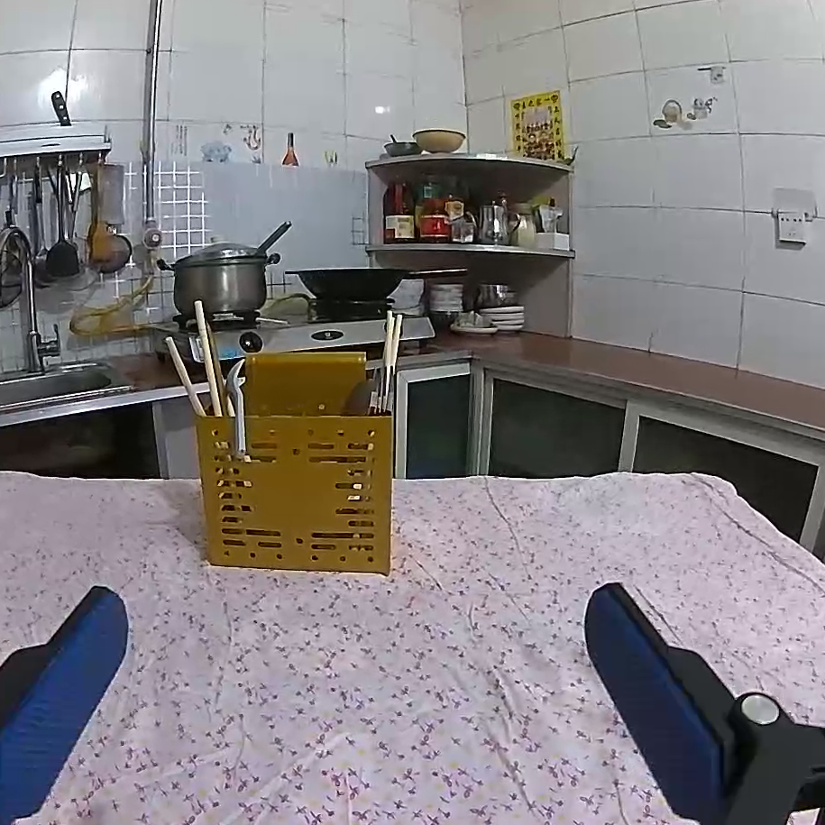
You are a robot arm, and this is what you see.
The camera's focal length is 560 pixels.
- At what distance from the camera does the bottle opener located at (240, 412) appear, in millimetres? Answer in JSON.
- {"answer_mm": 408}
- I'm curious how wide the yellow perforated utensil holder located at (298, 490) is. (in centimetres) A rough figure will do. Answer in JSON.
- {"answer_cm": 15}
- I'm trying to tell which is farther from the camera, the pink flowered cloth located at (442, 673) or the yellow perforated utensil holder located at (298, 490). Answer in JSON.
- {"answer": "yellow perforated utensil holder"}
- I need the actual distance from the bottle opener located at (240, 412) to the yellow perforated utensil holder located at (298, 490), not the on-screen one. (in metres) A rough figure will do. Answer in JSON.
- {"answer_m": 0.07}
